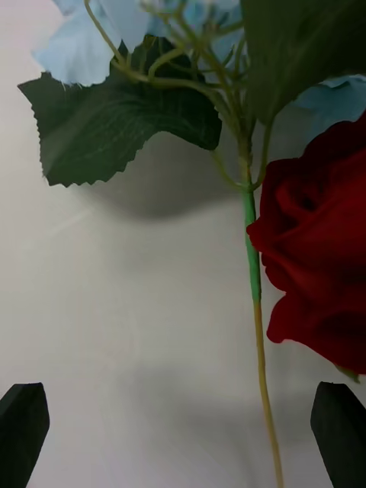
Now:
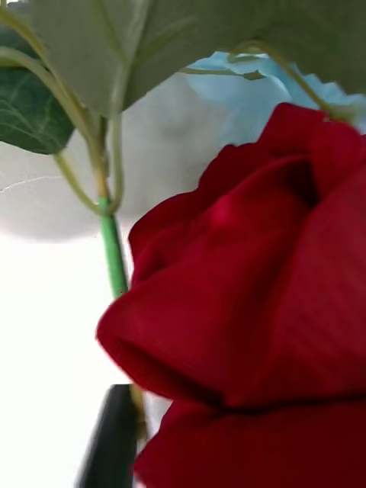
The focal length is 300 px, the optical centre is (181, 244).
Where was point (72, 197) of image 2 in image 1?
[185, 188]
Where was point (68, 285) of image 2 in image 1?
[182, 260]
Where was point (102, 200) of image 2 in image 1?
[246, 181]
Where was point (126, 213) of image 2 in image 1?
[231, 198]
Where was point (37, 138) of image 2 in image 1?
[203, 140]
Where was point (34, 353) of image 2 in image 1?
[153, 318]
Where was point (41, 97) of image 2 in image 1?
[197, 110]
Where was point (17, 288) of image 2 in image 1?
[138, 265]
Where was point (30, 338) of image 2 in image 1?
[150, 306]
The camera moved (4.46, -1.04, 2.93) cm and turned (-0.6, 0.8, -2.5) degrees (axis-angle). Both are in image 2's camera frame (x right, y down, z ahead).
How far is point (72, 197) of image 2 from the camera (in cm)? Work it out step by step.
In image 1: (185, 188)
Lens distortion: small
With the camera's turn undone = (185, 188) rotated by (0.6, -0.8, 2.5) degrees = (183, 185)
Shift in x = 183 - 72 = 111 px
Pixels from centre = 183 - 181 = 2 px
Depth = (focal length * move right - pixels from centre * move ahead) / shift = (300 * 4.46 - 2 * 2.93) / 111 = (1338 - 5.86) / 111 = 1332.14 / 111 = 12.0 cm
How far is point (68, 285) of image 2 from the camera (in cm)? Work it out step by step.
In image 1: (182, 260)
Lens distortion: small
With the camera's turn undone = (182, 260) rotated by (0.6, -0.8, 2.5) degrees = (177, 257)
Shift in x = 177 - 68 = 109 px
Pixels from centre = 177 - 181 = -4 px
Depth = (focal length * move right - pixels from centre * move ahead) / shift = (300 * 4.46 - (-4) * 2.93) / 109 = (1338 - (-11.72)) / 109 = 1349.72 / 109 = 12.4 cm
